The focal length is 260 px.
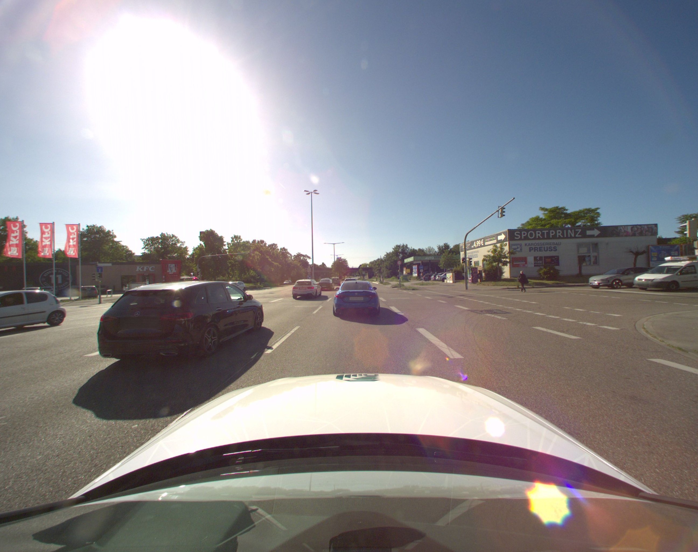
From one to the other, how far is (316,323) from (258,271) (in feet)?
184

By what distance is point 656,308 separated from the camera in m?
10.4

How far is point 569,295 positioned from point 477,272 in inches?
664

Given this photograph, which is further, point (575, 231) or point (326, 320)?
point (575, 231)

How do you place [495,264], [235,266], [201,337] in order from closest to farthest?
1. [201,337]
2. [495,264]
3. [235,266]

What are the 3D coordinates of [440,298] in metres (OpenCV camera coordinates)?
(5.85, 1.59, 17.54)

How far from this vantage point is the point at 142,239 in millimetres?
71392

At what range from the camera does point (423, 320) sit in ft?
29.9

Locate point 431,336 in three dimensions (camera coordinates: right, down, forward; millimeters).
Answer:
(1970, 1548, 6599)

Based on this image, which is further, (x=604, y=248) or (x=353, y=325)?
(x=604, y=248)

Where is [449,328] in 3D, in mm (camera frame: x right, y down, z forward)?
(2759, 1538, 7556)

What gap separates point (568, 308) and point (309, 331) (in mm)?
11054

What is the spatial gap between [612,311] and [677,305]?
12.4ft

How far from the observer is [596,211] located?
51243 millimetres

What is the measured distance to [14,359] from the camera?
5306mm

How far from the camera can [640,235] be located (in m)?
32.2

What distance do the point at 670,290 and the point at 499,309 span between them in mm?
13419

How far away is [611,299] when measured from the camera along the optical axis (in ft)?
44.1

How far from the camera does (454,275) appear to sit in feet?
121

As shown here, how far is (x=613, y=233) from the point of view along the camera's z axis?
32.3 meters

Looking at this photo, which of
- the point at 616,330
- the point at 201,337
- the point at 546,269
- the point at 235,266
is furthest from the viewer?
the point at 235,266

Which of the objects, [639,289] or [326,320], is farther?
[639,289]

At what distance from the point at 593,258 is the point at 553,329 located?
35.1 m
